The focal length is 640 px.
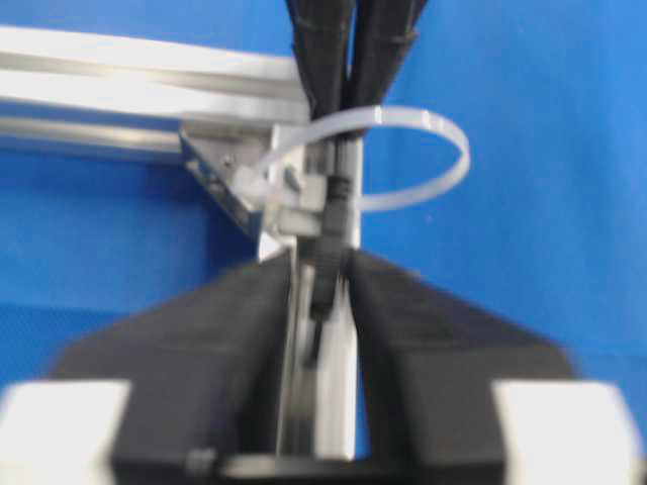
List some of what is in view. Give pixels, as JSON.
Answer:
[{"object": "plug", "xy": [334, 227]}]

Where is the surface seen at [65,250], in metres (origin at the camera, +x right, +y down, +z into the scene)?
(-0.079, 0.004, 0.205)

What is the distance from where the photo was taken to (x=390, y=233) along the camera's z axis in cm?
22.1

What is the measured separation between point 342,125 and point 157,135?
86 mm

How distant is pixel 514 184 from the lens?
236mm

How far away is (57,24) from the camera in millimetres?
250

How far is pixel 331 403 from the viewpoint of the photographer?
0.16m

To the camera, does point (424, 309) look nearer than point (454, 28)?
Yes

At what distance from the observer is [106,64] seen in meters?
0.20

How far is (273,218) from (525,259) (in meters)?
0.09

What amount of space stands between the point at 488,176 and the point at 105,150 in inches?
5.36

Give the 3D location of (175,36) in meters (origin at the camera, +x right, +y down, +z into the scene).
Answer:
(-0.054, -0.080, 0.254)

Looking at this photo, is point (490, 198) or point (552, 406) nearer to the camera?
point (552, 406)

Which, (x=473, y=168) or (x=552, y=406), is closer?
(x=552, y=406)

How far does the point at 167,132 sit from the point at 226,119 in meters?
0.02

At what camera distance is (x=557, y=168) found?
0.24 meters

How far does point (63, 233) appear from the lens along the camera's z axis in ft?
0.68

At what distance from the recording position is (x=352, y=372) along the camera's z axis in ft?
0.55
